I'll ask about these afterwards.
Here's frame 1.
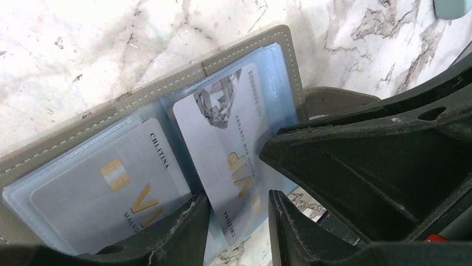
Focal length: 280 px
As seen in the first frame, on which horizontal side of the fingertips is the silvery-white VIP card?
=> Left.
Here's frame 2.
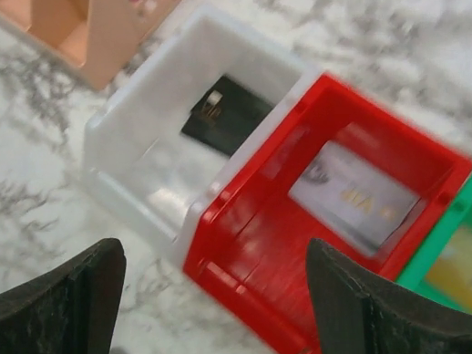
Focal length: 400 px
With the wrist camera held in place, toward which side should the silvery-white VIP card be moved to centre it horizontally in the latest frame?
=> Left.
